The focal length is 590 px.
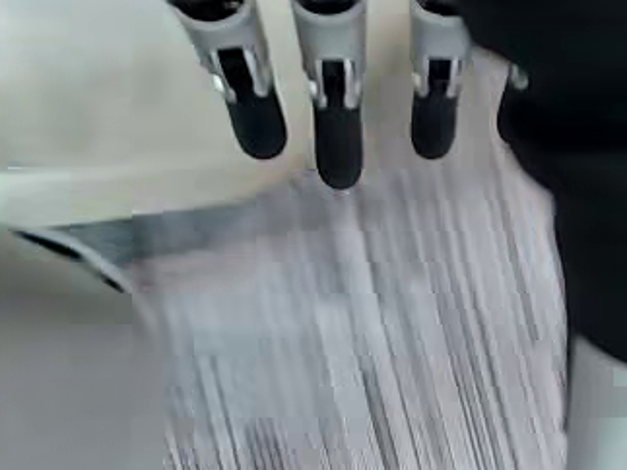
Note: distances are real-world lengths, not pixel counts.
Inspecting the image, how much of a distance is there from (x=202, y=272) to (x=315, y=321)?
113mm

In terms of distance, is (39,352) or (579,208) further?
(39,352)

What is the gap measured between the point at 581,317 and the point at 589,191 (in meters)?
0.016

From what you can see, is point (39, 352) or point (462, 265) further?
point (462, 265)

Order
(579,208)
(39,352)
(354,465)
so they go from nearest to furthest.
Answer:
(579,208) → (39,352) → (354,465)

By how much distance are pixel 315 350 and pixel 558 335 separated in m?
0.285

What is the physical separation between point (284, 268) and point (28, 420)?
1.230 ft

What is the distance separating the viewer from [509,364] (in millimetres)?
608

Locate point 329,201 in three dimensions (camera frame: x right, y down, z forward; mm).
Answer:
(17, -34, 591)

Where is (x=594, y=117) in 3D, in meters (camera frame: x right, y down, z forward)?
(0.029, -0.012, 0.058)

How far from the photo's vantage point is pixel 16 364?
0.202m

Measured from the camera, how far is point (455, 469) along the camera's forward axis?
0.574 metres

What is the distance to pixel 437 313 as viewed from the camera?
598 mm

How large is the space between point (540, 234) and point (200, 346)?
0.392 meters

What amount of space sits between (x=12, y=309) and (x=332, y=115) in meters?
0.128

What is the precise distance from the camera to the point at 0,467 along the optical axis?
18.6cm

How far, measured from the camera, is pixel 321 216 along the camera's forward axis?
1.922 feet

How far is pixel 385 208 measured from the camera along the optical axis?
605mm

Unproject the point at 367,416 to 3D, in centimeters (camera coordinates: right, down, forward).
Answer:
(5.3, 17.9, 56.2)

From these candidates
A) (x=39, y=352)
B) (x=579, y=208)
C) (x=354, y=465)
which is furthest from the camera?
(x=354, y=465)

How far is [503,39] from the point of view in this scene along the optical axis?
2.35 inches

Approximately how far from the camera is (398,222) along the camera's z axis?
0.606 metres
